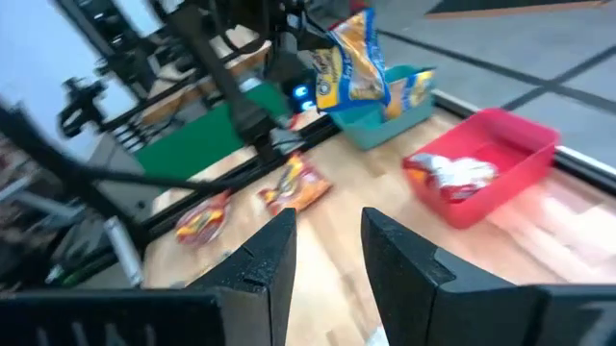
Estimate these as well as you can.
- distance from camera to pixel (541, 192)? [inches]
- 17.0in, roughly.
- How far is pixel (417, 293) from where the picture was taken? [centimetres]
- That's 6.6cm.
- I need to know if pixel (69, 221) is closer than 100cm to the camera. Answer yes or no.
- No
